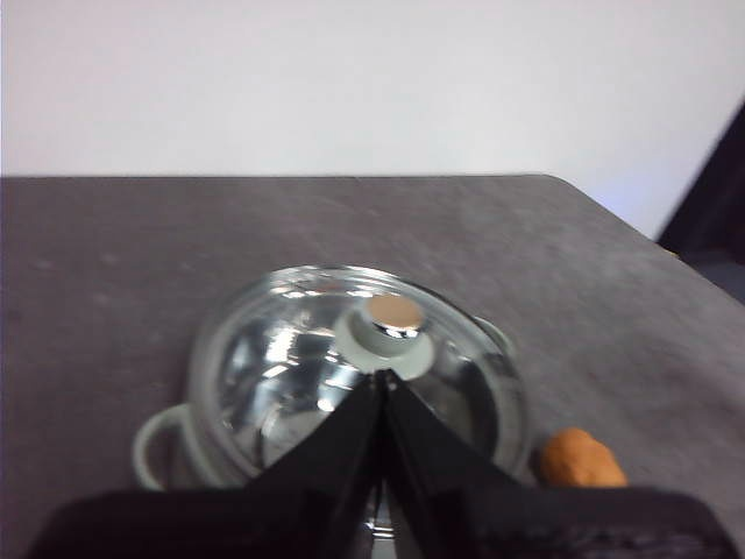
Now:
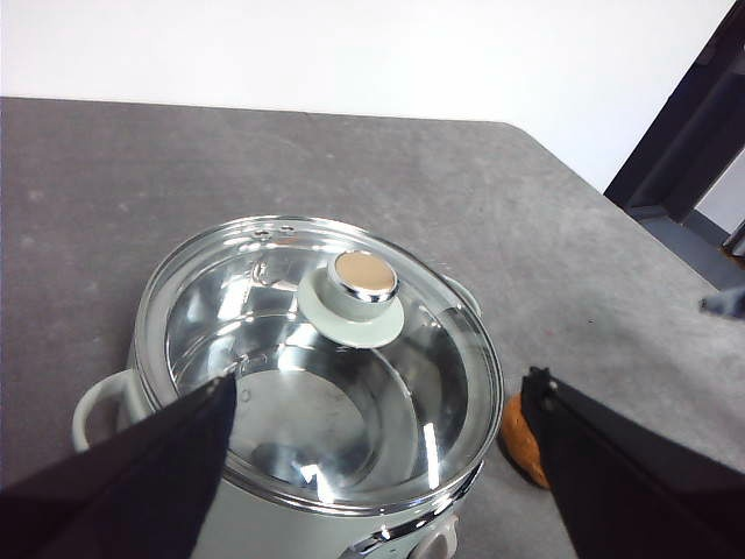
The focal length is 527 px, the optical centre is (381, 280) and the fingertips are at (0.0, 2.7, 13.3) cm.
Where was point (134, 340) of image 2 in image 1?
[189, 381]
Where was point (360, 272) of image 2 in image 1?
[388, 311]
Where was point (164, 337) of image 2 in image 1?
[215, 378]
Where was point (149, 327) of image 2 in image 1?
[202, 370]
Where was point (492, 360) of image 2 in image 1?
[521, 391]
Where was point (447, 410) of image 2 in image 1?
[477, 437]
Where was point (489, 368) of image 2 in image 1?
[518, 400]
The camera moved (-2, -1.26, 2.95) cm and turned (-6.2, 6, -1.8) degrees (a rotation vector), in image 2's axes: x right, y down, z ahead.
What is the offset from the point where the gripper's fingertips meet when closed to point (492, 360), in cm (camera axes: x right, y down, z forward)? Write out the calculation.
In image 1: (521, 391)
Lens distortion: small
Without the rotation = (521, 391) rotated by (6.2, -6, 1.8) degrees = (459, 334)
Disparity in x = 459 - 492 = -33 px
Pixels from centre = 459 - 381 = 78 px
Depth = (focal length * move right - pixels from centre * move ahead) / disparity = (527 * (-2) - 78 * 2.95) / (-33) = (-1054 - 230.1) / (-33) = -1284.1 / (-33) = 38.9 cm
Right of the camera = (x - centre x) * depth / focal length = (492 - 381) * 38.9 / 527 = 8.2 cm
Down from the camera = (y - centre y) * depth / focal length = (360 - 280) * 38.9 / 527 = 5.9 cm
From the fingertips = (right, down, depth) - fingertips = (8.2, 5.9, 38.9) - (0.0, 2.7, 13.3) = (8.2, 3.2, 25.6) cm
Between the fingers? no
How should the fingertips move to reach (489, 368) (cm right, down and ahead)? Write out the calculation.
In image 1: (518, 400)
Lens distortion: small
Without the rotation = (518, 400) rotated by (6.2, -6, 1.8) degrees = (456, 343)
Disparity in x = 456 - 489 = -33 px
Pixels from centre = 456 - 381 = 75 px
Depth = (focal length * move right - pixels from centre * move ahead) / disparity = (527 * (-2) - 75 * 2.95) / (-33) = (-1054 - 221.25) / (-33) = -1275.25 / (-33) = 38.6 cm
Right of the camera = (x - centre x) * depth / focal length = (489 - 381) * 38.6 / 527 = 7.9 cm
Down from the camera = (y - centre y) * depth / focal length = (368 - 280) * 38.6 / 527 = 6.4 cm
From the fingertips = (right, down, depth) - fingertips = (7.9, 6.4, 38.6) - (0.0, 2.7, 13.3) = (7.9, 3.7, 25.3) cm
Between the fingers? no
